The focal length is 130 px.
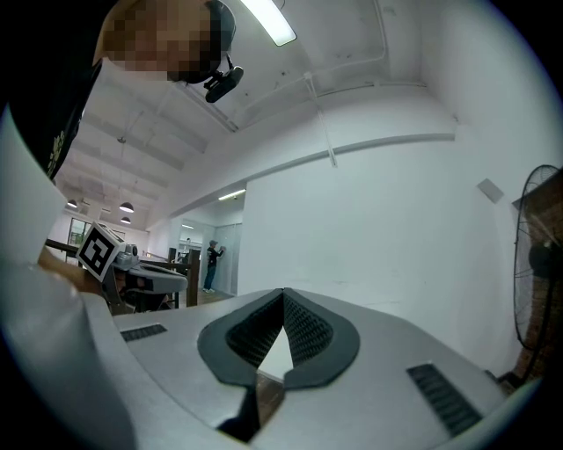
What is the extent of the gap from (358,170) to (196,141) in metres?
3.47

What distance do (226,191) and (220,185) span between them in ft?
0.40

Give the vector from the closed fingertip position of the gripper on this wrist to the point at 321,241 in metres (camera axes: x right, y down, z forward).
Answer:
(0.302, 0.083, 0.885)

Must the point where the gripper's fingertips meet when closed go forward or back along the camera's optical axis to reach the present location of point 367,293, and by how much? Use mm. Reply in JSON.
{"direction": "forward", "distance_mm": 633}

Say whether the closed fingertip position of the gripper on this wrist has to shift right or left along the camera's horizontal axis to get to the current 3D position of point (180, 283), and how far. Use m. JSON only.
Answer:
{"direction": "left", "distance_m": 0.171}

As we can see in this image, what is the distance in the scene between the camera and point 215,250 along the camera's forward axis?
13.969 ft

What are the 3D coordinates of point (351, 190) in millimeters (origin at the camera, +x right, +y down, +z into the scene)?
(541, -264, 970)

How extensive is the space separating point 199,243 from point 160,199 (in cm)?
259.6

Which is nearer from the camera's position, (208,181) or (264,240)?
(264,240)

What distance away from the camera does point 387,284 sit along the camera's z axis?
0.69 meters

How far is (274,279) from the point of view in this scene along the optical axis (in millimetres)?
1096

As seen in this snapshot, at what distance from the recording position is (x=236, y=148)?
6.382 feet

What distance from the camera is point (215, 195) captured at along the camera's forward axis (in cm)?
200.0

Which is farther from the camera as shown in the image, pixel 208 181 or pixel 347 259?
pixel 208 181

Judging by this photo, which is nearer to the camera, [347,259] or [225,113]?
[347,259]

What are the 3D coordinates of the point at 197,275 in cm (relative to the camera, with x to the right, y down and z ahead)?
(-142.5, 86.8, 191.3)

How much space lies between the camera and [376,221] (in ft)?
2.71

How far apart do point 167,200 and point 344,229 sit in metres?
4.98

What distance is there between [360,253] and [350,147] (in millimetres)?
923

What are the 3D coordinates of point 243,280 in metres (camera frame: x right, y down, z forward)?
(-0.403, 0.582, 1.257)

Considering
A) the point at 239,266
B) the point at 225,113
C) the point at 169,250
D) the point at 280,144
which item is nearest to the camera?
the point at 239,266

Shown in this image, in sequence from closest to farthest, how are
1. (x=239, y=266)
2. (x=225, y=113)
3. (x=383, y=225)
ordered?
(x=383, y=225)
(x=239, y=266)
(x=225, y=113)

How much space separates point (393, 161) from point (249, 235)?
1.50 metres

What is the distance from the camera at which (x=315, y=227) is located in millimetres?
1043

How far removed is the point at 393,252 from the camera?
72.3cm

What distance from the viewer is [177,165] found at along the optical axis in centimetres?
322.2

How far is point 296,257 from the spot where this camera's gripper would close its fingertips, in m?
0.98
